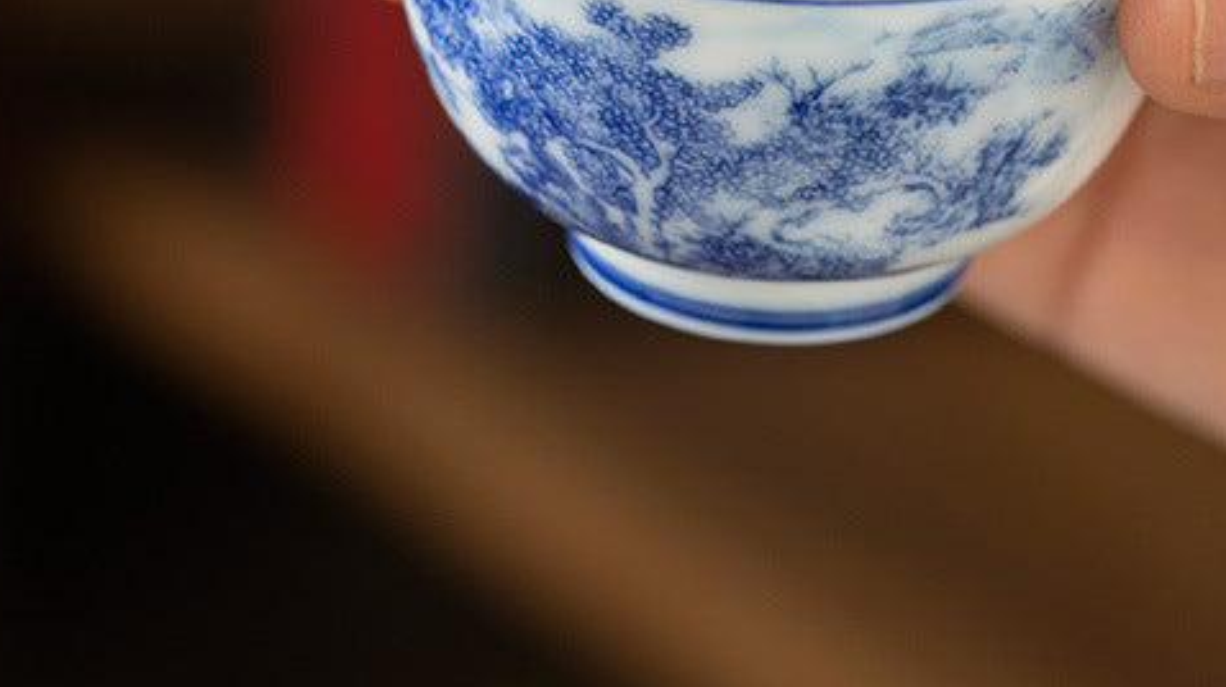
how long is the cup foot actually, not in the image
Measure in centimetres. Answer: About 2.8 centimetres.
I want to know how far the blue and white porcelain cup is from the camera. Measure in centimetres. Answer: About 34.6 centimetres.
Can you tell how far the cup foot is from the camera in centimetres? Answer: About 38.0 centimetres.
